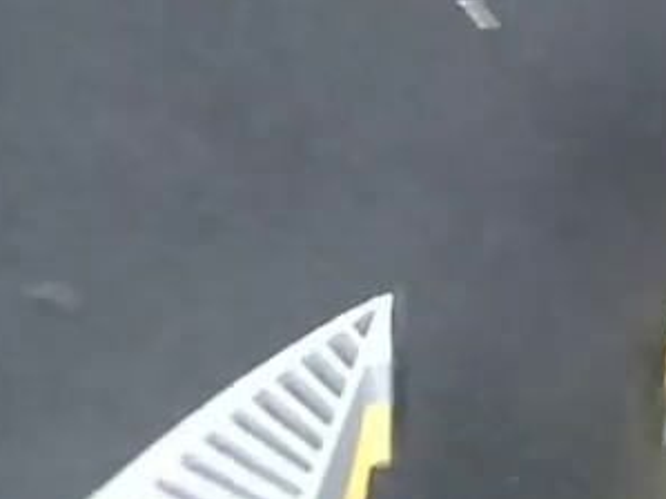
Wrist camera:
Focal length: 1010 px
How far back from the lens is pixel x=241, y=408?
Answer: 10.9 cm
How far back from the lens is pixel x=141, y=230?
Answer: 18.0 cm
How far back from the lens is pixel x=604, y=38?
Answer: 16.5 cm
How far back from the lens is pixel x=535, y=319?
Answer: 18.6 cm
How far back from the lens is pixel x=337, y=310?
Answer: 18.6 cm
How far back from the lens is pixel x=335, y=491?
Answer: 10.3 cm
